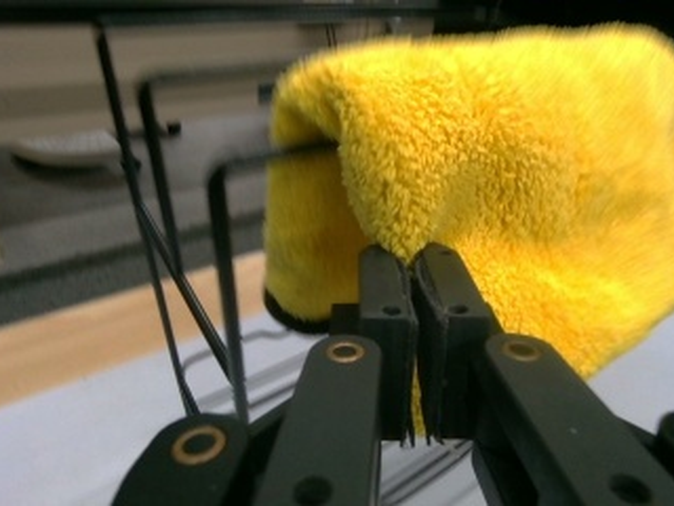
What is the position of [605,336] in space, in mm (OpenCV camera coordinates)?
(75, 23, 123)

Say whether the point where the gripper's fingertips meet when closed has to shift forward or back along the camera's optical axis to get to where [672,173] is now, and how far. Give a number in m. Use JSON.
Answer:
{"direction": "forward", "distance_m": 0.033}

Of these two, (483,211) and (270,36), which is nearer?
(483,211)

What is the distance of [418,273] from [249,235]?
1449 millimetres

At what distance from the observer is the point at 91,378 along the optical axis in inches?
13.78

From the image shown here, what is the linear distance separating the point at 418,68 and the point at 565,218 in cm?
5.8

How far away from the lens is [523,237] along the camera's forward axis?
0.12 meters

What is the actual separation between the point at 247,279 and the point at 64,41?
3.224 feet

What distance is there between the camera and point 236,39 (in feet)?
4.21

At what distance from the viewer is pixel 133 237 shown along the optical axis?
1418 mm

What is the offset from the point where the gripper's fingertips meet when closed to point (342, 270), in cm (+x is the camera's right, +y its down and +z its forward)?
(-1.3, -0.2, 2.4)

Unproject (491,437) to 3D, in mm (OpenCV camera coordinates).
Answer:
(25, 30, 74)

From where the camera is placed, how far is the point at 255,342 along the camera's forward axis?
39.0cm

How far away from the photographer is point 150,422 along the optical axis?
1.067 feet

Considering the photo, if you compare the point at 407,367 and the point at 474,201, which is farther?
the point at 474,201

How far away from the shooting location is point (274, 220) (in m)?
0.13

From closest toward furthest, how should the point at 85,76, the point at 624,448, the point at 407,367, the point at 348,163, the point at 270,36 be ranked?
the point at 624,448
the point at 407,367
the point at 348,163
the point at 85,76
the point at 270,36

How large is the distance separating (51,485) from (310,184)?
288 mm

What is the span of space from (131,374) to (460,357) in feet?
1.11

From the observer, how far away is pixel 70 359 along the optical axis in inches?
14.82

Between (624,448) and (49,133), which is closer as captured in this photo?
(624,448)

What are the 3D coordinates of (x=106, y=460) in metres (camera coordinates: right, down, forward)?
(-0.150, 0.135, 0.303)

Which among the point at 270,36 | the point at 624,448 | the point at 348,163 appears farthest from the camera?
the point at 270,36

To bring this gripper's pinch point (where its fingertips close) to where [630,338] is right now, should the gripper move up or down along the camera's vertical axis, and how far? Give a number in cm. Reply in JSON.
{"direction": "down", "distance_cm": 1.9}

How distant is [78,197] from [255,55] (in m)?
0.75

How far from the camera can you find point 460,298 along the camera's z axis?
0.08 metres

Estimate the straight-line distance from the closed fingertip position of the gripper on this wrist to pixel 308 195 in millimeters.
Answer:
33
